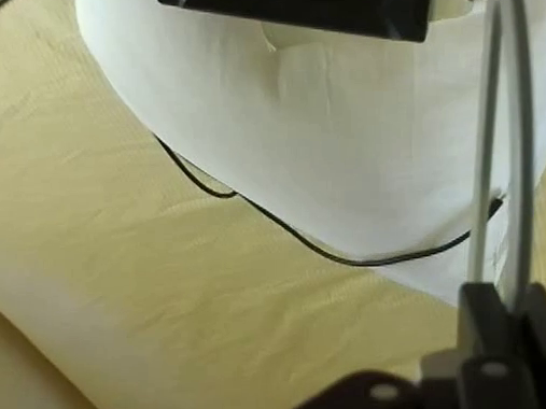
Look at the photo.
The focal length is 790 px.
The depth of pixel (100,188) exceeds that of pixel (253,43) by 541 mm.
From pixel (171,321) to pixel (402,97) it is 821 mm.
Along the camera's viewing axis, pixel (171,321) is 1263 mm out.
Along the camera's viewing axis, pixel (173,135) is 621 mm out.
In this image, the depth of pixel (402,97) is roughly 522 mm.
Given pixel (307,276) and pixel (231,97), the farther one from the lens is pixel (307,276).
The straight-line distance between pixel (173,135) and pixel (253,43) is 136 mm.
